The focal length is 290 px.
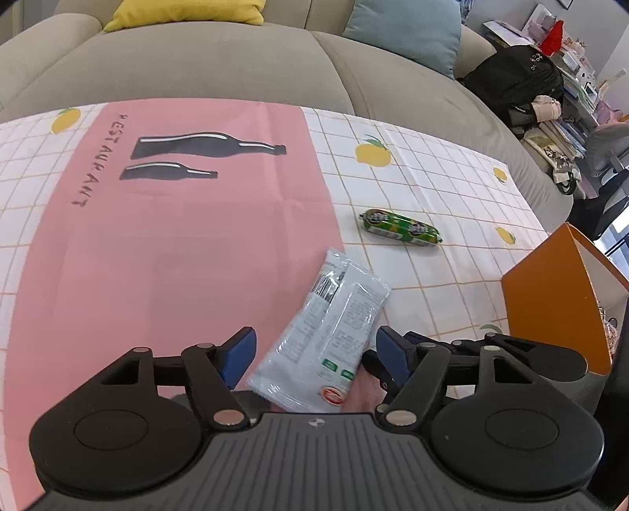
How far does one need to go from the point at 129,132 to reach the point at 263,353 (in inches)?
11.51

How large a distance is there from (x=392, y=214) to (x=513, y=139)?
79.1cm

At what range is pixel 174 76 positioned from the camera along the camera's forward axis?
0.361m

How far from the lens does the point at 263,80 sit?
415mm

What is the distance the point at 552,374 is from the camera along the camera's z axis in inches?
4.77

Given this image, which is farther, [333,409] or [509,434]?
[333,409]

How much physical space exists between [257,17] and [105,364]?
83.7 centimetres

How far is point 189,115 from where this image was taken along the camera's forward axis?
1.018ft

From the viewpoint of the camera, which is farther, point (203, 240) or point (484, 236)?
point (484, 236)

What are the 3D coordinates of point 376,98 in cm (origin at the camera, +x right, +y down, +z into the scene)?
(12.2, -32.9, 51.1)

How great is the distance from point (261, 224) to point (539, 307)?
11.38 inches

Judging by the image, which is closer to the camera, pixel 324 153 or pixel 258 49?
pixel 324 153

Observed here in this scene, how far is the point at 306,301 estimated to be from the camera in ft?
0.708

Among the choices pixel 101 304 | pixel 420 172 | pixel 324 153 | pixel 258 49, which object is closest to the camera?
pixel 101 304

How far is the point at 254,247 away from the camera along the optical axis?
9.15 inches

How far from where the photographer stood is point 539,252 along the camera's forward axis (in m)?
0.252

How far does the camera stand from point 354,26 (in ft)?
2.405

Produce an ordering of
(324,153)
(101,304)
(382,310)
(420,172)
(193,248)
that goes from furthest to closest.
1. (420,172)
2. (324,153)
3. (382,310)
4. (193,248)
5. (101,304)

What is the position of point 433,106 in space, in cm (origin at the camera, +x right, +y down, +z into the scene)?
(27.5, -36.4, 57.2)

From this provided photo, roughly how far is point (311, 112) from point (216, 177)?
0.204 metres

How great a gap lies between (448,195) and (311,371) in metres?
0.313

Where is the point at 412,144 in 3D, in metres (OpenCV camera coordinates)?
(0.158, -0.192, 0.428)

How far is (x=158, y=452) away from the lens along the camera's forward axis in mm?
44
